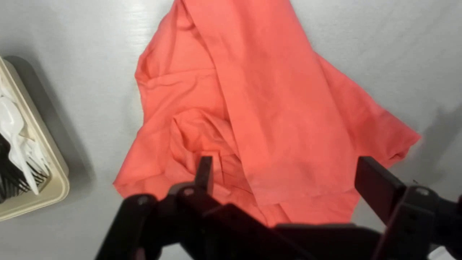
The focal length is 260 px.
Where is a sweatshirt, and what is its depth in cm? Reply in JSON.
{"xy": [281, 119], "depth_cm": 33.2}
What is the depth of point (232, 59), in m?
0.346
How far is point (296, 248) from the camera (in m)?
0.075
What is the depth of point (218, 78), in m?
0.358
